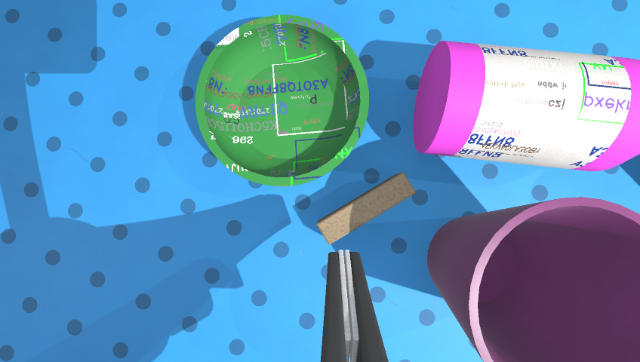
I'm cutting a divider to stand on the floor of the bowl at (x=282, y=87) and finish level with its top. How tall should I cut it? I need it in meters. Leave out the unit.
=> 0.022
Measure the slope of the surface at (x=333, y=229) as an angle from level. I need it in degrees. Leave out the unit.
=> 0
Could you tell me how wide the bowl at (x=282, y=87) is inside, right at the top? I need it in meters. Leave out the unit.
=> 0.086
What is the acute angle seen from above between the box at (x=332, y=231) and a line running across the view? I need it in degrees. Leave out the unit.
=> 31
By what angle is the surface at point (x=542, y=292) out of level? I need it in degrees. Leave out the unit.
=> 82
